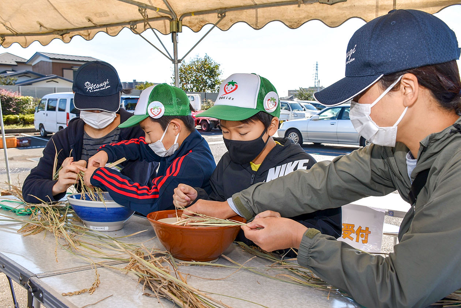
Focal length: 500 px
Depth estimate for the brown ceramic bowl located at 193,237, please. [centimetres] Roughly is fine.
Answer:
It's 139 cm away.
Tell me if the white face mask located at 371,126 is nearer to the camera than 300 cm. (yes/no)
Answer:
yes
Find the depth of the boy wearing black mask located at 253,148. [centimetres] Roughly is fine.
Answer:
About 169 cm from the camera.
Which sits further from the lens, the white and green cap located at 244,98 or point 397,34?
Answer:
The white and green cap located at 244,98 sits farther back.
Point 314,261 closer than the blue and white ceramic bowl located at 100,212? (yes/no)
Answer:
yes
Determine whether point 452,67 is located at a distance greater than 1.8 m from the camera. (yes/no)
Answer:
no
